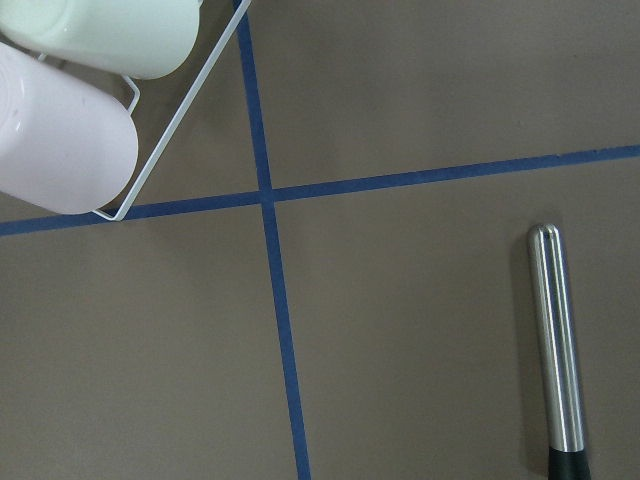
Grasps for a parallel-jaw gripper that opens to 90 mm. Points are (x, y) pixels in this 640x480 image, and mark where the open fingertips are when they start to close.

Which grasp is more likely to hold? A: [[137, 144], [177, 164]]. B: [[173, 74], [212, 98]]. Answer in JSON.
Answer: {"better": "A", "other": "off_balance"}

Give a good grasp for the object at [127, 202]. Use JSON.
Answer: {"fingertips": [[142, 142], [172, 163]]}

